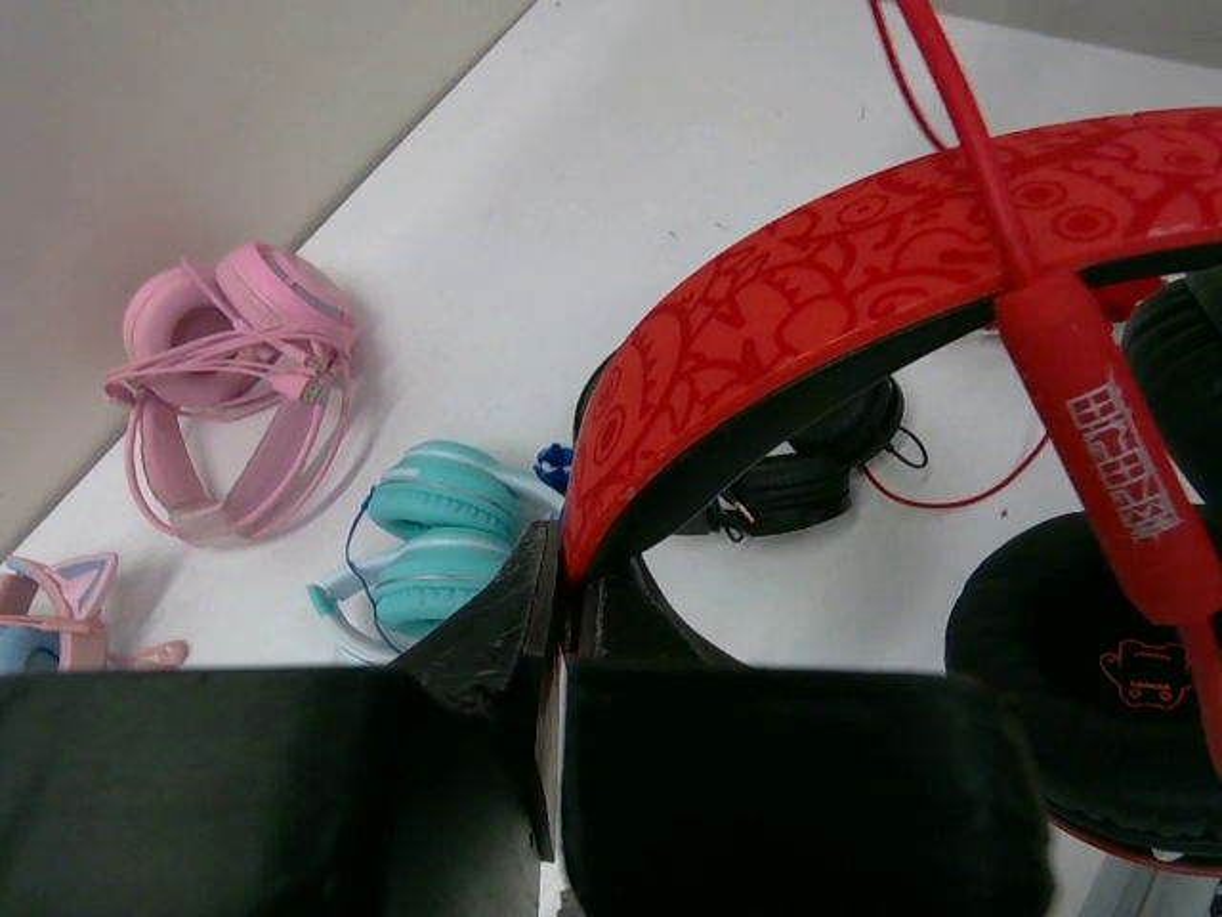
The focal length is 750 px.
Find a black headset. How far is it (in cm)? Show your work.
Location: (795, 491)
Endpoints: (713, 532), (900, 424)
Span in the image = sqrt((900 - 713)**2 + (532 - 424)**2) = 216 px
Physical span ~ 11.9 cm
Depth = focal length * physical span / span in the image = 750 * 11.9 / 216 = 41.3 cm
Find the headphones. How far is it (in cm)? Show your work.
Location: (210, 333)
Endpoints: (216, 540), (239, 248)
Span in the image = sqrt((239 - 216)**2 + (540 - 248)**2) = 293 px
Physical span ~ 20.0 cm
Depth = focal length * physical span / span in the image = 750 * 20.0 / 293 = 51.2 cm
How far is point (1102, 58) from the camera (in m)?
0.550
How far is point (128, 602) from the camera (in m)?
0.532
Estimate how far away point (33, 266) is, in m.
0.501
